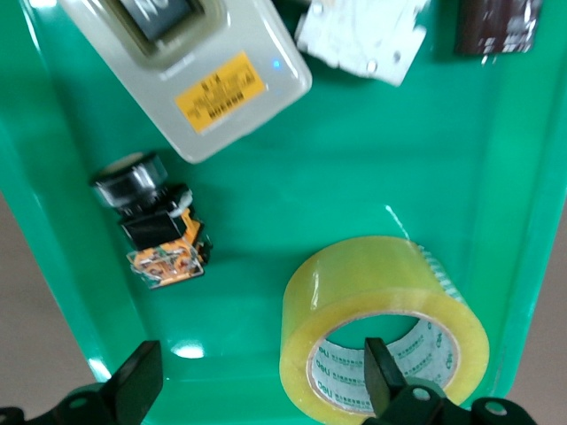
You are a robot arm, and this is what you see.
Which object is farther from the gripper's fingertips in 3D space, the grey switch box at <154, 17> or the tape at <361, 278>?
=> The grey switch box
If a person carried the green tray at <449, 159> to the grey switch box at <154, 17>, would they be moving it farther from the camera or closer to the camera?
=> Closer
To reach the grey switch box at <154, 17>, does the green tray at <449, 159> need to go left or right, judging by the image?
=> Left
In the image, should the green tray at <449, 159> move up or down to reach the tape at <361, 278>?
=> Down
